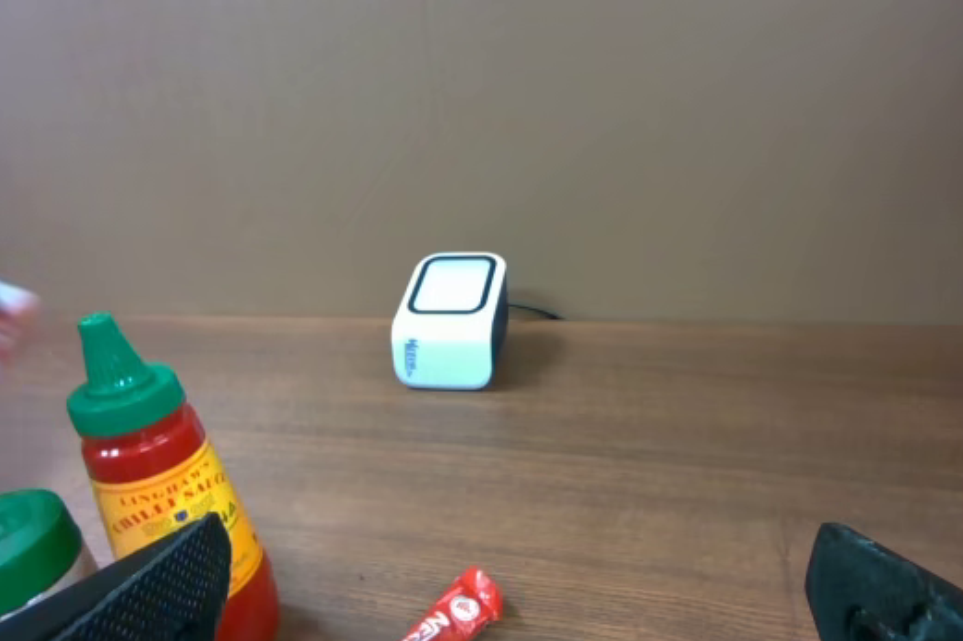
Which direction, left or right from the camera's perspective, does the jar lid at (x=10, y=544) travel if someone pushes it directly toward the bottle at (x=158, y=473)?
Right.
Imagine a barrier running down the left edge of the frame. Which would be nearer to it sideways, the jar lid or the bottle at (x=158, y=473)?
The jar lid.
